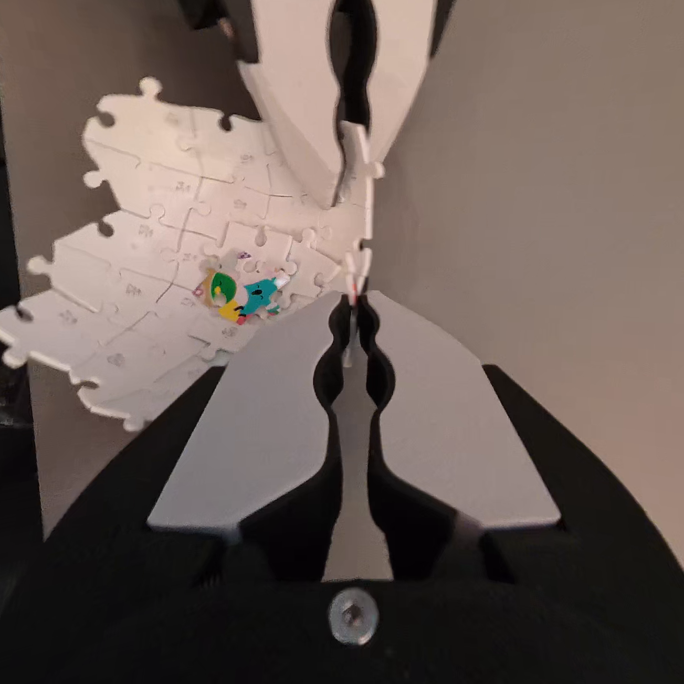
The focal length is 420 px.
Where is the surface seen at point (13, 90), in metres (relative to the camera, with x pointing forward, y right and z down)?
(0.216, -0.165, -0.128)

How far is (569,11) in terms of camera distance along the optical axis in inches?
7.14

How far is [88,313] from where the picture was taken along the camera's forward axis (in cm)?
15.2

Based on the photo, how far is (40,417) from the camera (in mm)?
190

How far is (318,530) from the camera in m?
0.079

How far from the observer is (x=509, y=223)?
0.570 ft

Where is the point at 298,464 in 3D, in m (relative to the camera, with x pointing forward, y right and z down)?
(0.075, -0.007, 0.021)

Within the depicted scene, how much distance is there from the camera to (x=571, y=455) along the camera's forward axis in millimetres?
74

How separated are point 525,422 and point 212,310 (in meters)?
0.127

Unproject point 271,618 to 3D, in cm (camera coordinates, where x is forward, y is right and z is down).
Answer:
(5.2, -0.8, 3.2)

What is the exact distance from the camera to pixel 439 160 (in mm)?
181

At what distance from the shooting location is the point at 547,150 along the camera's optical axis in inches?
6.90

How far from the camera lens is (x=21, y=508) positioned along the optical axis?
12.44 inches

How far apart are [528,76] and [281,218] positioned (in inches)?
5.07

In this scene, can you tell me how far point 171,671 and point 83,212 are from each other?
8.18 inches
